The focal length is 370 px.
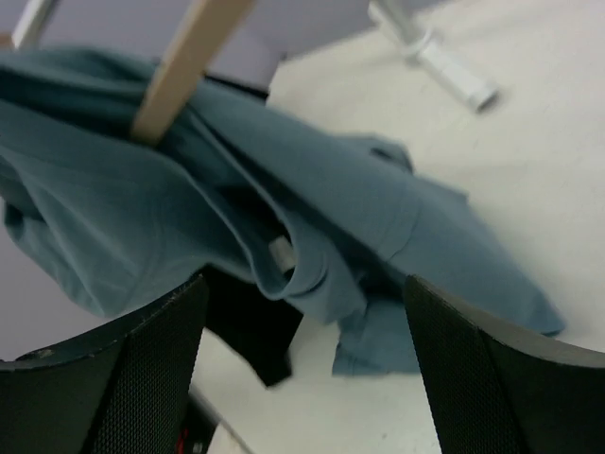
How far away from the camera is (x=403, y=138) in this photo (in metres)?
0.51

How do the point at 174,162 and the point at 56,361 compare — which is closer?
the point at 56,361

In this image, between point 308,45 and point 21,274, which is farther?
point 308,45

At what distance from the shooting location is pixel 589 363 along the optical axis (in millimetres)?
65

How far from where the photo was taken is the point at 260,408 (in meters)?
0.49

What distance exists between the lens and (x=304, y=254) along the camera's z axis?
240mm

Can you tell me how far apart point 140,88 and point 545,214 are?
34.6cm

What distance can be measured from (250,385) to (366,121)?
1.411ft

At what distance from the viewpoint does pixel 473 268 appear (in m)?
0.26

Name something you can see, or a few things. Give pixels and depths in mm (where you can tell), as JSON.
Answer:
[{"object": "t-shirt", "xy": [331, 199], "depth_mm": 228}, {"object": "hanger", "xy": [184, 66]}]

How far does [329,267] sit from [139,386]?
0.18 metres

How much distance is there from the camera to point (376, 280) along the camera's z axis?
14.27 inches

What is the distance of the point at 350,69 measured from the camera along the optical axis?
674 millimetres

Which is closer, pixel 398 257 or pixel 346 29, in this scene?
pixel 398 257

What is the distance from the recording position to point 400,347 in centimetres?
35.6

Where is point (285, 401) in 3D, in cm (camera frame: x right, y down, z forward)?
(-3.2, 21.4, 46.9)

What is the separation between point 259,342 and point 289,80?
1.982 feet

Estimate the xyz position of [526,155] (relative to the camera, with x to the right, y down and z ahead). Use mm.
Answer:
(221, -79, 377)
